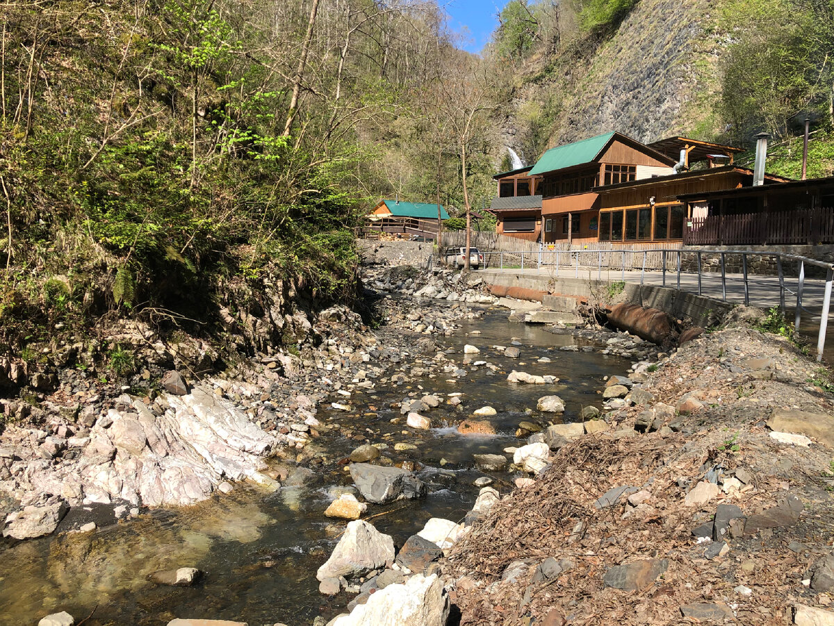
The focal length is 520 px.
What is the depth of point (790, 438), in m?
4.453
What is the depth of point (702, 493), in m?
4.023
